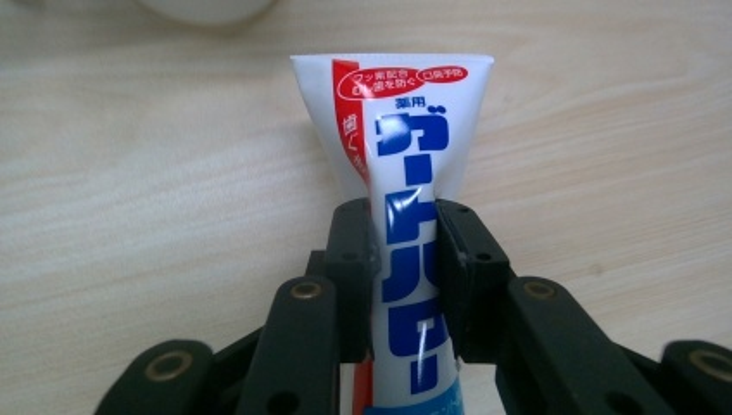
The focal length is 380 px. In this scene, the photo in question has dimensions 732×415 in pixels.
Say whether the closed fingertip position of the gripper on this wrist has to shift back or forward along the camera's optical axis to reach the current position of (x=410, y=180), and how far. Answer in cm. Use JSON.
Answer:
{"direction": "back", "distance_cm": 1.9}

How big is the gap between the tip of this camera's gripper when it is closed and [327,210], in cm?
4.5

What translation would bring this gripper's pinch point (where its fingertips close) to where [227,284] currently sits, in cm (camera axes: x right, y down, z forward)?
(-6.2, 2.2, 2.8)

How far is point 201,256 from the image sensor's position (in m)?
0.14

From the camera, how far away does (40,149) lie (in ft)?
0.43

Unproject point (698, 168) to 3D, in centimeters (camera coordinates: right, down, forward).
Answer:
(16.7, -1.9, 18.5)

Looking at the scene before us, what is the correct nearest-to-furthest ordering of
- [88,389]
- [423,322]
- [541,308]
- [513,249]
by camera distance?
[541,308] → [423,322] → [88,389] → [513,249]

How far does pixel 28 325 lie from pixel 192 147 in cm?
8.2

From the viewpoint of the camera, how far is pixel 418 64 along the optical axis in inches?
3.84

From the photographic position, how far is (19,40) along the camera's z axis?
134mm

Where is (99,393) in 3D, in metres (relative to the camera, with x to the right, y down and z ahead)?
(-0.093, 0.065, 0.130)

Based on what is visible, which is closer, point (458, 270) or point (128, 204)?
point (458, 270)

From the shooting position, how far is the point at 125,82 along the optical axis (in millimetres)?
140

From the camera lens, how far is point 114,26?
14.1cm

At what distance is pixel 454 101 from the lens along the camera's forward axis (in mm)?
98

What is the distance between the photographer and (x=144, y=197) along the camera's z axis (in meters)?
0.14

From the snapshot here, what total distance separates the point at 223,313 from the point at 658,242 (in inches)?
7.79

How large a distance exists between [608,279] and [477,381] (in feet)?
0.26

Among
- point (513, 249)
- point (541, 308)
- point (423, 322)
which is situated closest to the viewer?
point (541, 308)

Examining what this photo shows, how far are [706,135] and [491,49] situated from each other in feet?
0.40

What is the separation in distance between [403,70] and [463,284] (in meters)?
0.06

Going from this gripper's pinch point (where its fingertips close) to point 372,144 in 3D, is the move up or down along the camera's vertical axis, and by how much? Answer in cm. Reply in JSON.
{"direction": "up", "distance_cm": 2.2}

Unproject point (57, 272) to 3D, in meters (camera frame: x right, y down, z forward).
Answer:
(-0.108, 0.023, 0.130)

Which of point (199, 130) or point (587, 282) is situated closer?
point (199, 130)

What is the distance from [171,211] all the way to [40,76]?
0.220 feet

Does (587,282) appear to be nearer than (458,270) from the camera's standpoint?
No

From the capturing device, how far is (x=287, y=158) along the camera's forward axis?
5.84 inches
